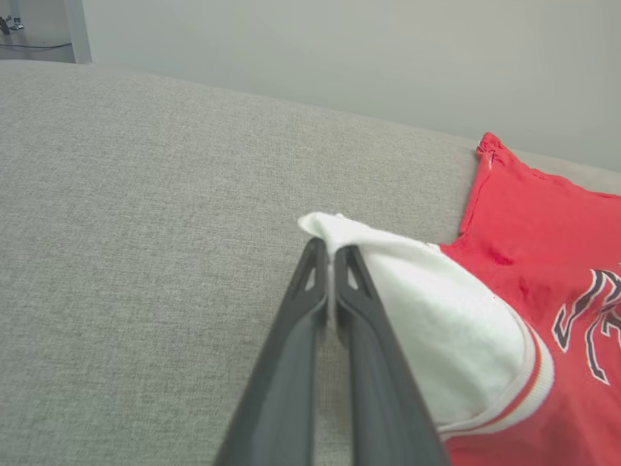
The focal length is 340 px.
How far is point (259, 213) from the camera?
0.231 metres

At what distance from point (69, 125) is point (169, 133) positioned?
0.242ft

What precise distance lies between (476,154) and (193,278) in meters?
0.341

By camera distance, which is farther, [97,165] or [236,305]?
[97,165]

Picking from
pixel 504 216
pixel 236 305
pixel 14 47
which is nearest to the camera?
pixel 236 305

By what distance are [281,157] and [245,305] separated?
14.4 cm

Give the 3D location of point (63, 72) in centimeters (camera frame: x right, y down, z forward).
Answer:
(-24.7, -16.1, 32.9)

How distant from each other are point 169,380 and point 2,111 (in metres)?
0.267

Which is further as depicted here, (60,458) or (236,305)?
(236,305)

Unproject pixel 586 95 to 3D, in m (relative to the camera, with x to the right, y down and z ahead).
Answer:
(0.529, -0.264, 0.609)

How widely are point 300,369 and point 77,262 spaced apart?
169 mm

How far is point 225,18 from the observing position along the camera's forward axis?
1.733ft

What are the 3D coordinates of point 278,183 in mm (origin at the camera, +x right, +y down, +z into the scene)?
(-24, -39, 258)

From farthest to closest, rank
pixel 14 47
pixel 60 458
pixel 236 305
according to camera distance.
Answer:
pixel 14 47 → pixel 236 305 → pixel 60 458

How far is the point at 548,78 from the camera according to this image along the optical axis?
0.588 m

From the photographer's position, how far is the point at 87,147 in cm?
24.5

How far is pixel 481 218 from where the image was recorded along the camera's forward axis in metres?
0.273

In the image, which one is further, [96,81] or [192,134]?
[96,81]

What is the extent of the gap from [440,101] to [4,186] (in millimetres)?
642

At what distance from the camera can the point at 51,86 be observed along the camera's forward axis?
0.991ft

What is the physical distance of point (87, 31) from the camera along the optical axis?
546 millimetres

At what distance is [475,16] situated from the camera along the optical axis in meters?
0.518

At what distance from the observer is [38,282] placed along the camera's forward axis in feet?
0.558
